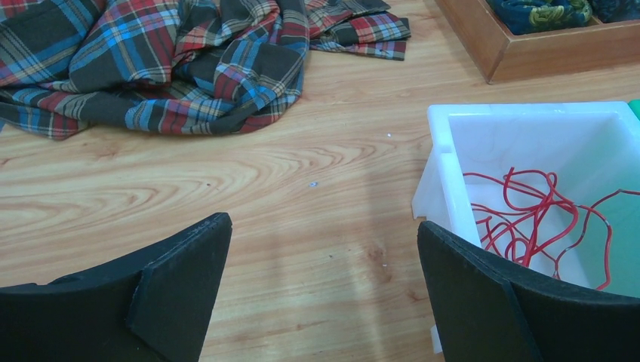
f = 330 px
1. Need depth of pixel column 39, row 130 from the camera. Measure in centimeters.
Its depth is about 29.2 cm.
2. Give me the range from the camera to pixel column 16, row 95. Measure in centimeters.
About 29.0 cm.
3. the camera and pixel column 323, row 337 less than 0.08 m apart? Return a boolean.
false
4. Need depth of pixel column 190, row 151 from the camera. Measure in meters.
Its depth is about 0.287 m.
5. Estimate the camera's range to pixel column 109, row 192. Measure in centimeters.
I'd say 26.7 cm.
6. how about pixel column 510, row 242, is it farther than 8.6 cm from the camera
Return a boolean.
true
